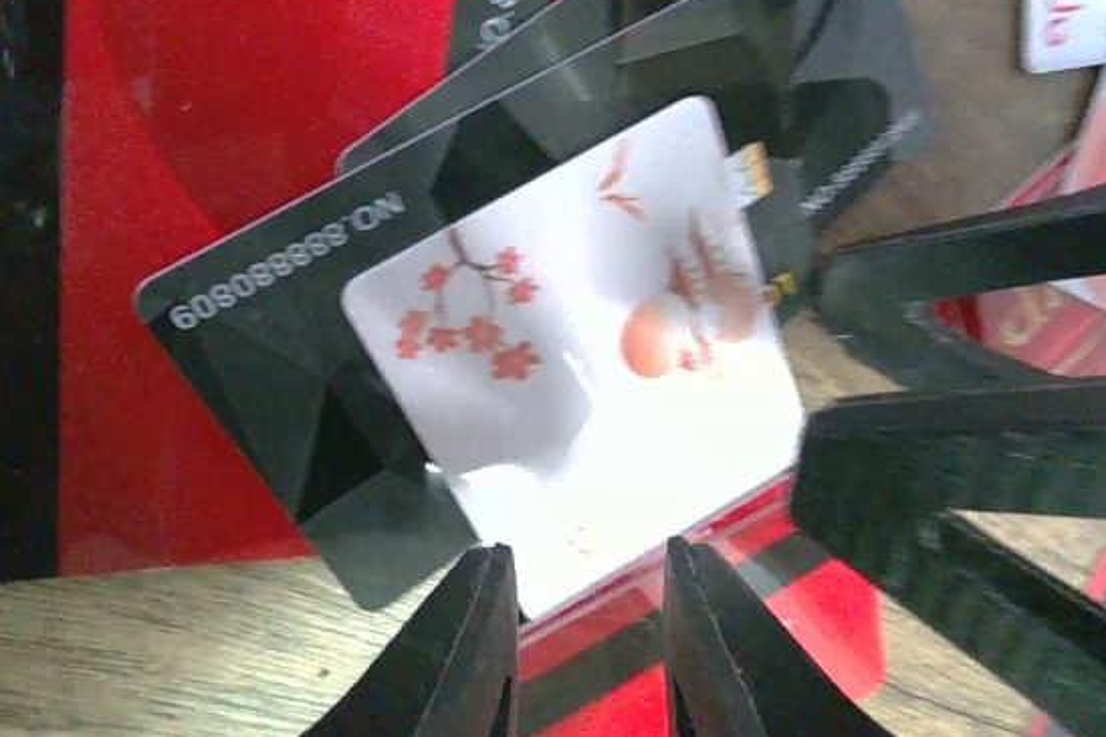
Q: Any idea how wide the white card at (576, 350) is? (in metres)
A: 0.056 meters wide.
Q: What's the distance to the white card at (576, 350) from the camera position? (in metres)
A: It's 0.109 meters away.
